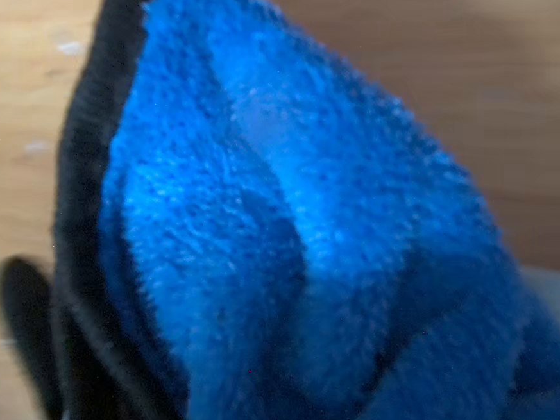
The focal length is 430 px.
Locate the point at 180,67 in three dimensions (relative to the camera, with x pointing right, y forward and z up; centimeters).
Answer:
(-1.6, 6.9, 2.1)

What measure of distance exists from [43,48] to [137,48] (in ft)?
0.26

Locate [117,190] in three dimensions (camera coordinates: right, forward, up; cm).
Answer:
(-2.6, 6.8, 0.3)

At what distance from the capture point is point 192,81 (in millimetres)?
69

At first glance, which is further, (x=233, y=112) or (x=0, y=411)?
(x=0, y=411)

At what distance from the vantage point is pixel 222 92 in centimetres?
7.0

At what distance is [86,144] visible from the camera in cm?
7.0

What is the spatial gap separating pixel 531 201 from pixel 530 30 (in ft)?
0.12

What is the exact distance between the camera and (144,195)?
0.07 meters

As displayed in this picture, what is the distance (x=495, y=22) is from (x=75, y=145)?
9.7cm

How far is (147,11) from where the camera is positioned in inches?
2.79

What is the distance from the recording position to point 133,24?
0.07m

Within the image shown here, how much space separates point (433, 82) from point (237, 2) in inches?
2.26

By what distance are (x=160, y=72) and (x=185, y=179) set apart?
1.7cm

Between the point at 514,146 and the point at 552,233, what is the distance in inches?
0.79

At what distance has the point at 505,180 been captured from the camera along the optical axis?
10.3 centimetres

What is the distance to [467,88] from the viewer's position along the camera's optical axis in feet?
0.35

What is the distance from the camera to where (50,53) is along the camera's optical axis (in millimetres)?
129

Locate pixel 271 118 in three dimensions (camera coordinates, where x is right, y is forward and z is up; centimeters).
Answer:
(-0.2, 6.8, 1.3)

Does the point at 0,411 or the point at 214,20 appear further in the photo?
the point at 0,411
